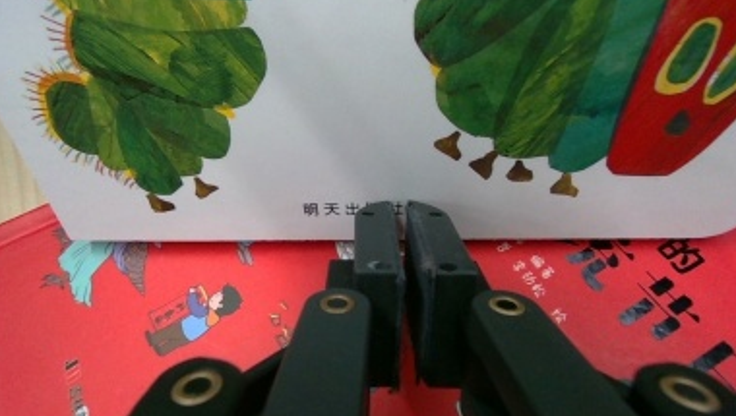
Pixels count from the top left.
[INFO] the caterpillar cover at (353, 118) camera range: 86 mm
[INFO] camera depth of the red book at (70, 312): 111 mm
[INFO] depth of the spot at (566, 109): 83 mm
[INFO] depth at the spot at (429, 173): 92 mm
[INFO] estimated 3D distance, the caterpillar cover at (353, 118) to the spot at (566, 109): 42 mm
[INFO] line length the red book at (70, 312) to the spot at (723, 91): 160 mm
[INFO] distance between the spot at (429, 173) and the spot at (655, 343): 66 mm
